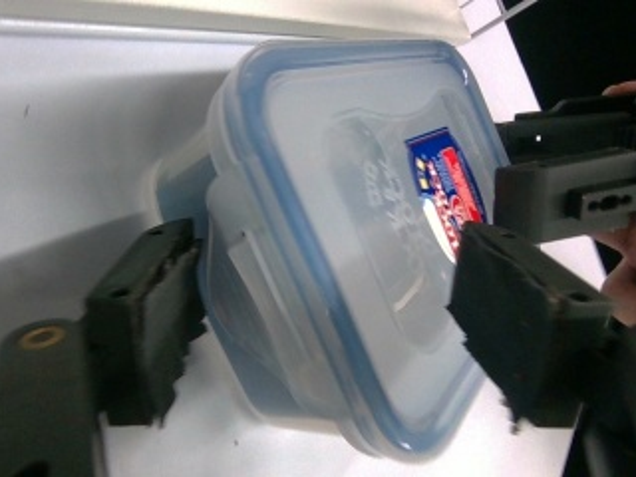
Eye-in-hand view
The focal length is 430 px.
Where along the depth axis is the spot at pixel (348, 138), counting from the camera? Reply in plain English.

About 9.8 cm.

How distant is the spot at pixel (2, 213) from the spot at pixel (227, 326)? Reply in plain English.

About 5.4 cm apart.

Which would the camera see as farther away: the spot at pixel (501, 175) or the spot at pixel (2, 213)? Reply in plain English.

The spot at pixel (501, 175), by depth.

How far is the spot at pixel (279, 167) from the spot at pixel (501, 175)? Reply in plain English.

That's roughly 8.1 cm.

What distance is the spot at pixel (74, 301) from the camera at? Reply in plain English.

About 9.4 cm.

Estimate, in the real 3D scene, the distance from the spot at pixel (74, 301) to the spot at pixel (450, 372). Reply in plain English.

It comes to 8.4 cm.

i need the depth for the spot at pixel (227, 326)
Reply in plain English.

I'd say 9.0 cm.

In this picture, how far from the camera is the spot at pixel (450, 372)? Reply in plain English.

The spot at pixel (450, 372) sits about 9.1 cm away.

